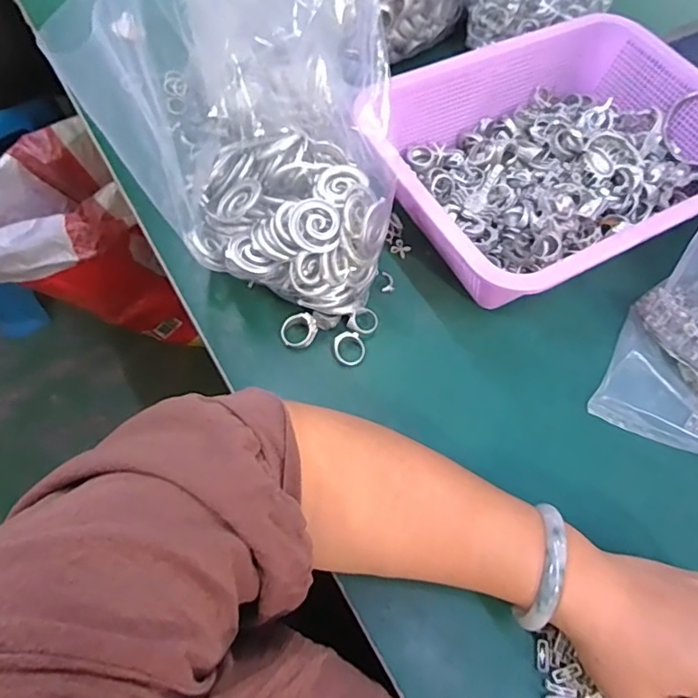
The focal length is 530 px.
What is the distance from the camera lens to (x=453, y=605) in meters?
0.331

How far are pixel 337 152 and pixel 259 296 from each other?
0.127 m

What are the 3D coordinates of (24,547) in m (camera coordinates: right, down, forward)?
(-0.106, 0.065, 0.174)

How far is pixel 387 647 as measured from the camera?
31.9cm

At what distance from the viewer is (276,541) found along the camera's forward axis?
24.8 cm

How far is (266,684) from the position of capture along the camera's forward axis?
212 millimetres

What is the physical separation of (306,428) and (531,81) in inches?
16.20

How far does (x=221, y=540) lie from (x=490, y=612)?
0.643 feet

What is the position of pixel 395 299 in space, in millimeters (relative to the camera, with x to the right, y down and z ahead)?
(38, -40, 431)

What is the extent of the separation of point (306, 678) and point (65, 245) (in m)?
0.746

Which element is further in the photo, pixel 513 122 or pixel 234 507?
pixel 513 122

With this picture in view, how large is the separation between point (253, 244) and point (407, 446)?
0.606 ft

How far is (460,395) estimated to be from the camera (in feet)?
1.295

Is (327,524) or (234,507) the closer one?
(234,507)

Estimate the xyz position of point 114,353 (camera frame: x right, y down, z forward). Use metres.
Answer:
(-0.529, 0.011, 1.200)

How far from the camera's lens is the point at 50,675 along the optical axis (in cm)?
14.6

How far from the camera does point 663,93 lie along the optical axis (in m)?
0.481

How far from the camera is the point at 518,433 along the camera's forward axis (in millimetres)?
387

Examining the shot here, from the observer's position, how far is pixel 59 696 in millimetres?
145

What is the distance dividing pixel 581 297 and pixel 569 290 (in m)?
0.011

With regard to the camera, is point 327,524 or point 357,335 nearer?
point 327,524

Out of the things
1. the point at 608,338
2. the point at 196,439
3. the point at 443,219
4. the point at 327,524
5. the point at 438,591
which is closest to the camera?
the point at 196,439

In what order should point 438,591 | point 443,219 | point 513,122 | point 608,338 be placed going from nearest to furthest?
1. point 438,591
2. point 443,219
3. point 608,338
4. point 513,122
